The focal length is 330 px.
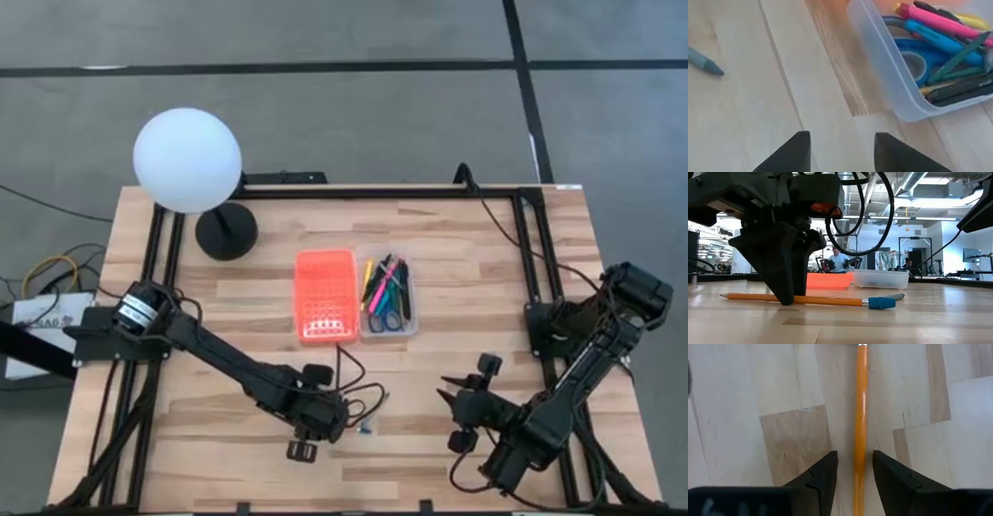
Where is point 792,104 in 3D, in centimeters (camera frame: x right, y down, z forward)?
(-3.5, 1.4, 23.6)

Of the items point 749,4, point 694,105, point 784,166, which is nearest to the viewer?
point 784,166

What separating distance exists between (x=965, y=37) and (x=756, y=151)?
9.16 inches

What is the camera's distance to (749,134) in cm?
20.9

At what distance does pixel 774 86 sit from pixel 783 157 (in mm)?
158

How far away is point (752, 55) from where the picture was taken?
0.24 meters

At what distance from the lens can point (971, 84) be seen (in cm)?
31.3

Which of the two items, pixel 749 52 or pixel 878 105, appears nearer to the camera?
pixel 749 52

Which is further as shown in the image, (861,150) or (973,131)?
(973,131)

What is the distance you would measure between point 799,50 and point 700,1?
0.09 meters

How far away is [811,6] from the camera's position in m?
0.30

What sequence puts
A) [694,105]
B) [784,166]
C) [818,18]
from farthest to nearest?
1. [818,18]
2. [694,105]
3. [784,166]

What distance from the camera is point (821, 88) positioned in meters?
0.26

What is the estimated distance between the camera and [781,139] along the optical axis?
218mm

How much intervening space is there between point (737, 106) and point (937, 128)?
0.576 feet

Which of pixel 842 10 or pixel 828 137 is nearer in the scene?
pixel 828 137

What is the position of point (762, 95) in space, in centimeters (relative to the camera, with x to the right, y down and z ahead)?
(-5.6, 0.7, 22.8)

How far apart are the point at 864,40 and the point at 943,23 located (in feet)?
0.27

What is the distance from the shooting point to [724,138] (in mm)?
200

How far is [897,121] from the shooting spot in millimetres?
277

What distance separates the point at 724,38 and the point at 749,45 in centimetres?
1.9

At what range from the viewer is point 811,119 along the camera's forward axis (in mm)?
237

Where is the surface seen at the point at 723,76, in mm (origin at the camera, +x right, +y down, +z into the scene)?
(-81, -7, 221)
